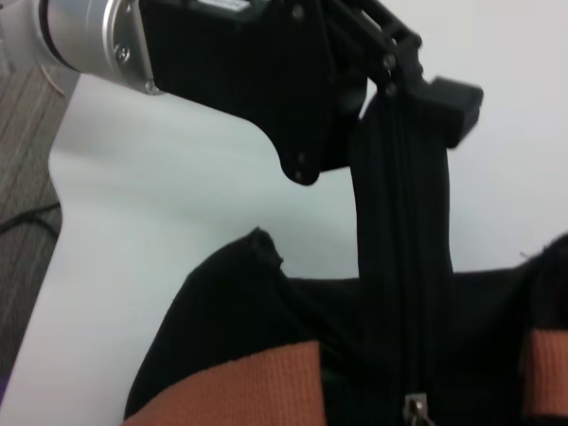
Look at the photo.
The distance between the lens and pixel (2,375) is 105.7 cm.
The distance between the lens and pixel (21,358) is 31.8 cm.
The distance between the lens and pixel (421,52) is 49.1 cm.
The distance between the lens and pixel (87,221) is 36.5 cm.
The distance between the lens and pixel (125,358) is 32.5 cm.
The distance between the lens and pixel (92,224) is 36.4 cm.
